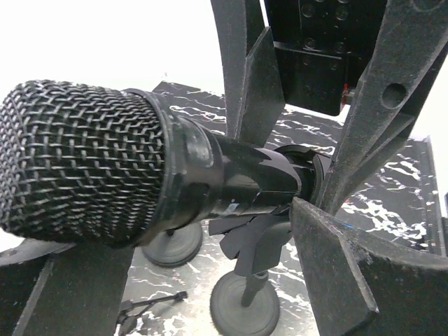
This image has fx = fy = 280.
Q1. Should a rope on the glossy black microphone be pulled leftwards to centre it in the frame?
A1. No.

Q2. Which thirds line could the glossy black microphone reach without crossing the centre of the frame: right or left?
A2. Left.

